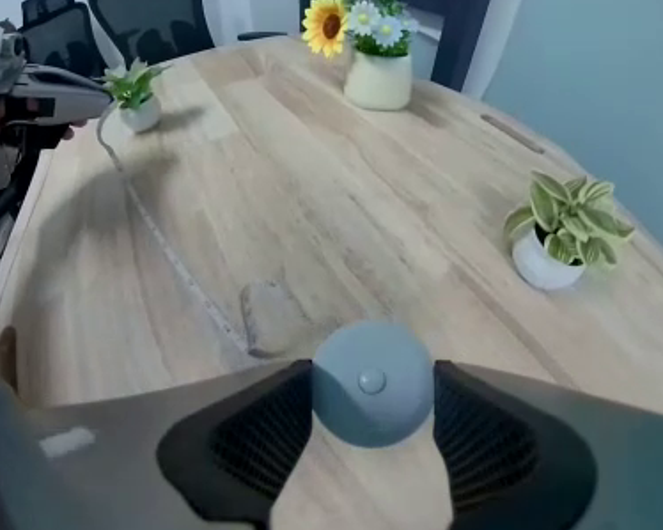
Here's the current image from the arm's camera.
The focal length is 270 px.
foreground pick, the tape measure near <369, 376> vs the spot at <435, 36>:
The tape measure near <369, 376>
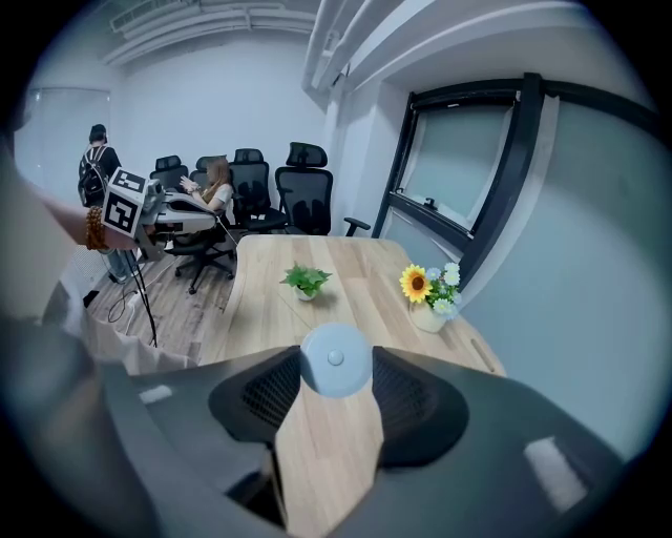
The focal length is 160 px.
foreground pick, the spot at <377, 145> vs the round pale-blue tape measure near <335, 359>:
The round pale-blue tape measure near <335, 359>
